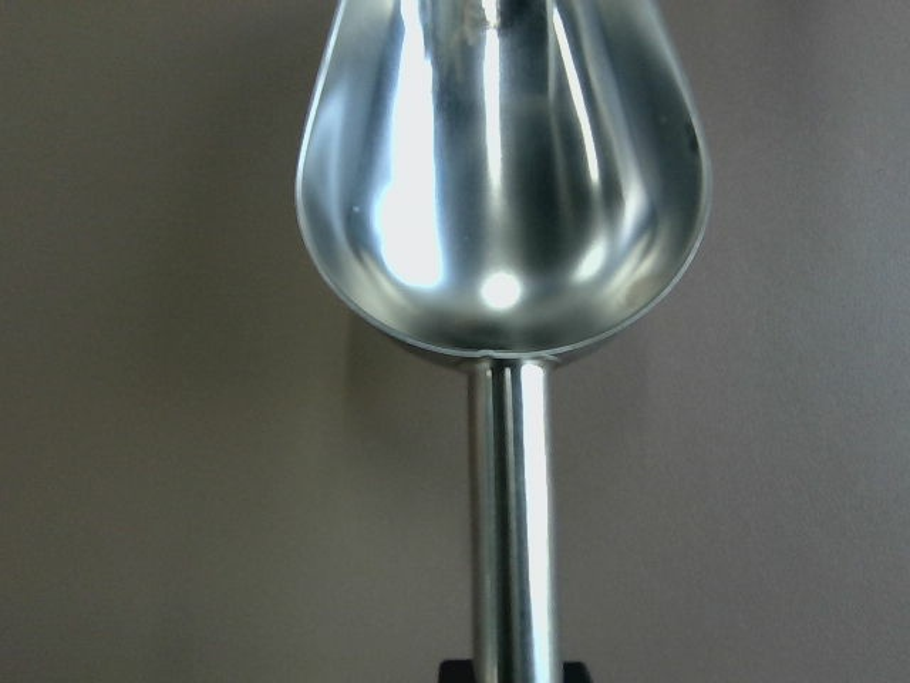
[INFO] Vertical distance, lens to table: 8.0 inches
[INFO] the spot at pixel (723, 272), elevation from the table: 0.0 inches
